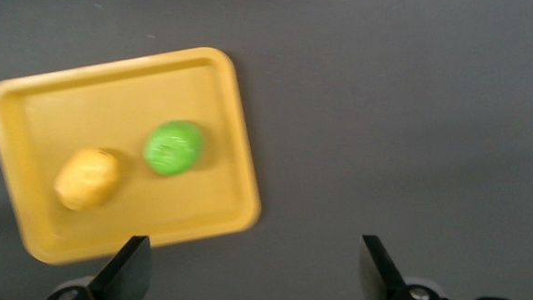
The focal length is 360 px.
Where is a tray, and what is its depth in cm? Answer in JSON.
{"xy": [107, 107], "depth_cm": 50.0}
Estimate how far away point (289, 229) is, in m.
0.542
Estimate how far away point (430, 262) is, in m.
0.565
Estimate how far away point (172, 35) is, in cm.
49.4
